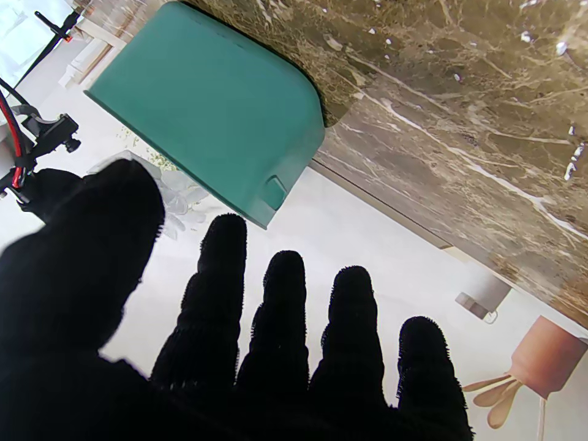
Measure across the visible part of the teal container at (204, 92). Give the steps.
Actual span ≈ 14.2 cm
Edges: (173, 163), (264, 47)
Apparent span = √((264 − 173)² + (163 − 47)²) = 147 px
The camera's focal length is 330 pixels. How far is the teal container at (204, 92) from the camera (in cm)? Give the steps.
Distance = focal length × actual span / apparent span = 330 × 14.2 / 147 = 31.9 cm
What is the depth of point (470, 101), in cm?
21.4
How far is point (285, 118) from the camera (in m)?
0.318
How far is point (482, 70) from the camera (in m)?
0.188
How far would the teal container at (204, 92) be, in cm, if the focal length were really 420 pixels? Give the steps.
Distance = focal length × actual span / apparent span = 420 × 14.2 / 147 = 40.6 cm
